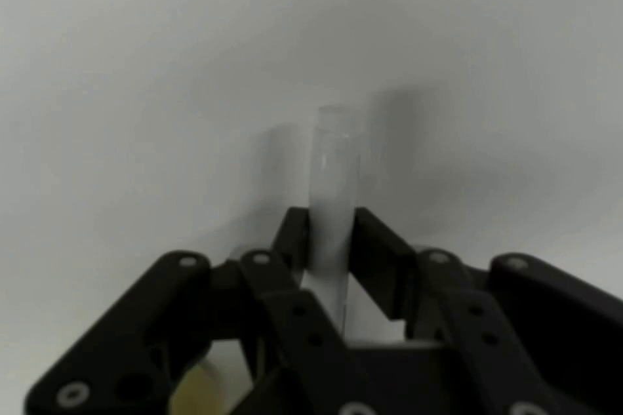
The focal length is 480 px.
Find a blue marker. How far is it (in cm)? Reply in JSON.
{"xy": [334, 165], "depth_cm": 14.6}
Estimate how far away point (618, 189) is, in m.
0.182
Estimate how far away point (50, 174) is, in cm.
18.8
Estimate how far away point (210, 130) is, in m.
0.180
